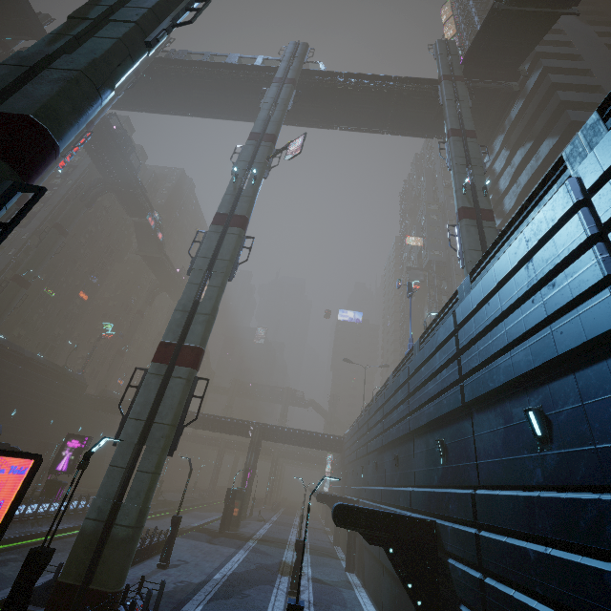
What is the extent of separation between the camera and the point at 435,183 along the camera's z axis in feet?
216

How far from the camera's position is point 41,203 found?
48.0m

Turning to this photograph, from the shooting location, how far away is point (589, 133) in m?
6.79

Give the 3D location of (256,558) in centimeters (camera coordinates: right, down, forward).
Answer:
(-371, 1911, 2303)

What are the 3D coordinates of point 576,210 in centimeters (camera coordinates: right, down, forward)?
(569, -200, 642)

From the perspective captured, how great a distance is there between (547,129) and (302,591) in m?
39.7

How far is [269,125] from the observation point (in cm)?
2444

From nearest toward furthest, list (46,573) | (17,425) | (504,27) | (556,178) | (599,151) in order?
(599,151) < (556,178) < (46,573) < (504,27) < (17,425)

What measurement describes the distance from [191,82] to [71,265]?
37429mm

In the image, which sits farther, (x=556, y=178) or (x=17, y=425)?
(x=17, y=425)

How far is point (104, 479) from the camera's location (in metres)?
12.0

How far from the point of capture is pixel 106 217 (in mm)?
58406

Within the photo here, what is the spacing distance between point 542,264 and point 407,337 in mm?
57977

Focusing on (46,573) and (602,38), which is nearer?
(46,573)

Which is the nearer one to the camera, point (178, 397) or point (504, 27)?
point (178, 397)

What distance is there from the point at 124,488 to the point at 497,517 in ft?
41.6

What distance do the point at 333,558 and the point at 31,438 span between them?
38.8 meters

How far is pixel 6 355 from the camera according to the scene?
34.3m

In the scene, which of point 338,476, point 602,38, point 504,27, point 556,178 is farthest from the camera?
point 338,476

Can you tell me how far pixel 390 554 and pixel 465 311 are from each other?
872 centimetres

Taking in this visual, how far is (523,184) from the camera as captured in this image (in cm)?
2848

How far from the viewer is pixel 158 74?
33.6 metres

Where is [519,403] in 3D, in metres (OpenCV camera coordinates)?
(5.29, 2.42, 7.55)
